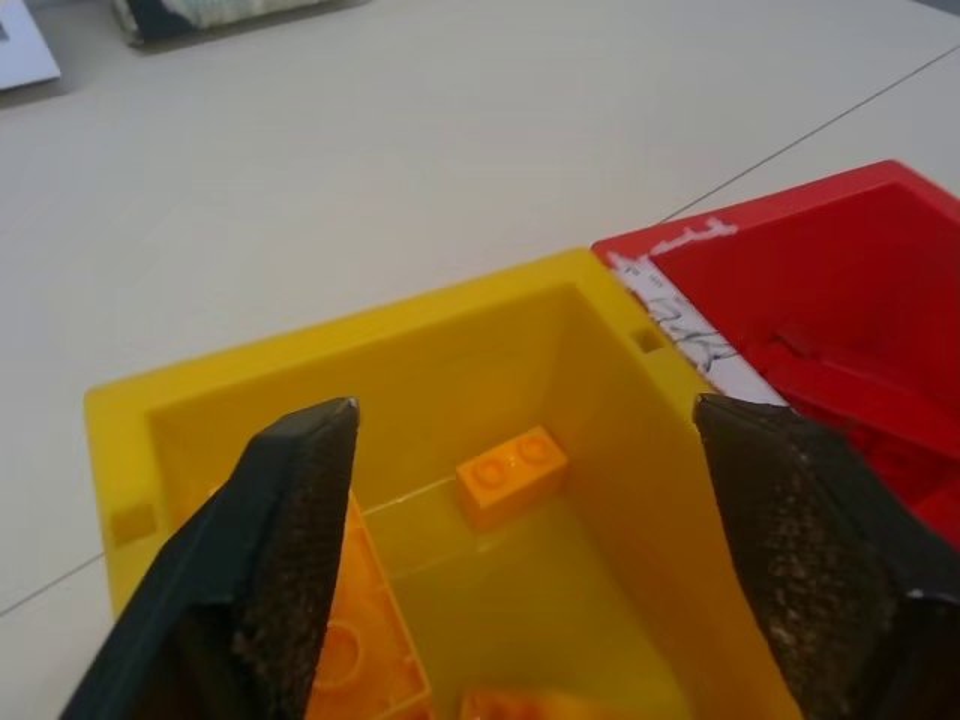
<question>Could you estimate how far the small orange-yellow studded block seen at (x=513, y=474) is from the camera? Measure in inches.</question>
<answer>6.9 inches.</answer>
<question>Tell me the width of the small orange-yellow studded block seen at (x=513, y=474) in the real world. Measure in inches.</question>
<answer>0.8 inches.</answer>
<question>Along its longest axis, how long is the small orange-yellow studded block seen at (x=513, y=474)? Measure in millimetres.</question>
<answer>34 millimetres.</answer>
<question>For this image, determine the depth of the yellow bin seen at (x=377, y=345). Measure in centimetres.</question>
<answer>13.1 centimetres.</answer>
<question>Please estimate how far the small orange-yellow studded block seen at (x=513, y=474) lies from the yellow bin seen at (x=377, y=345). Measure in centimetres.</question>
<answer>6.6 centimetres.</answer>
